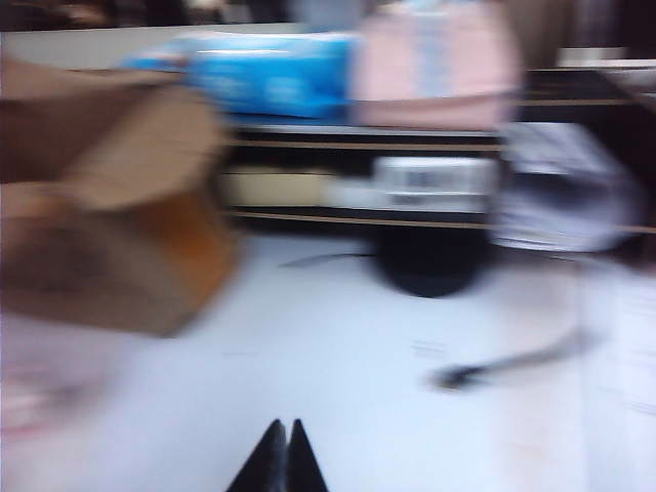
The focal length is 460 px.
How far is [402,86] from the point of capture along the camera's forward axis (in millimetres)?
335

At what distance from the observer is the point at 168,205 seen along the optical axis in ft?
0.992

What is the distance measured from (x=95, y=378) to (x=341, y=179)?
240 millimetres

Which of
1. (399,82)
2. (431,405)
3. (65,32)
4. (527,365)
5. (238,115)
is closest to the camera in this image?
(431,405)

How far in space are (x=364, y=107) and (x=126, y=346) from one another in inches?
9.60

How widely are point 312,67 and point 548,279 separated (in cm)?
25.8

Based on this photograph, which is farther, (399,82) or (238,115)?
(238,115)

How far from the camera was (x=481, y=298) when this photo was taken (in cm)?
36.9

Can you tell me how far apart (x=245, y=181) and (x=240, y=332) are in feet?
0.452

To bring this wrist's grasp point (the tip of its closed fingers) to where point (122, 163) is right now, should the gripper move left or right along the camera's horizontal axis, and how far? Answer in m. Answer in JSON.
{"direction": "left", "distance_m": 0.100}

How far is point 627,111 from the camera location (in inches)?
16.00

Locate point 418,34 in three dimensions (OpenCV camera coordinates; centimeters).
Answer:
(6.3, -15.6, 34.7)

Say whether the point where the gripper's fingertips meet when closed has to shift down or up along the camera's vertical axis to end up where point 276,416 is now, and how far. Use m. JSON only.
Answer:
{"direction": "down", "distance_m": 0.066}

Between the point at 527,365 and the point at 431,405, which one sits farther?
the point at 527,365

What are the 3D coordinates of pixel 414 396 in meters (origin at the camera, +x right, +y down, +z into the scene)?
(0.050, 0.094, 0.288)

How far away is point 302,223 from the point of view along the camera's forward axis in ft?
1.583

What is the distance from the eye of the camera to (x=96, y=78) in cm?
33.4

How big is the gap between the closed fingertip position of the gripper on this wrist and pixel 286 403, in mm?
202

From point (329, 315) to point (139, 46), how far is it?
0.458 m

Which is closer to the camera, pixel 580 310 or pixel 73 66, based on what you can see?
pixel 580 310

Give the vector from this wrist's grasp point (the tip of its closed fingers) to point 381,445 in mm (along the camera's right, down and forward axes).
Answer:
(35, 75, 164)

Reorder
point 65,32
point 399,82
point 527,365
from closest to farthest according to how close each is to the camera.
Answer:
point 527,365
point 399,82
point 65,32

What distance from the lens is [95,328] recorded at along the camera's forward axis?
1.144 ft

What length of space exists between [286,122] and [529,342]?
24.5 cm

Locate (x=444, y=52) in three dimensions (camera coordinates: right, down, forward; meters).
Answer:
(0.080, -0.138, 0.338)

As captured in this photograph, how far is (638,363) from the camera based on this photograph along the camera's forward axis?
11.92 inches

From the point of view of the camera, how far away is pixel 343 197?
1.342 ft
